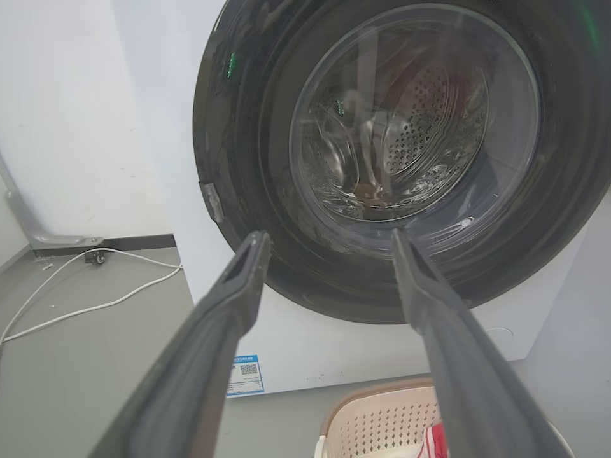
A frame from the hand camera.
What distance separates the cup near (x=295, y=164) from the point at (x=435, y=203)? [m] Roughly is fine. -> I can't find the cup in this picture.
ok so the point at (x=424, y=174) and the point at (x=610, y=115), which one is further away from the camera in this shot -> The more distant is the point at (x=424, y=174).
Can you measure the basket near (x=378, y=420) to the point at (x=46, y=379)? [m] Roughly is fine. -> approx 0.74 m
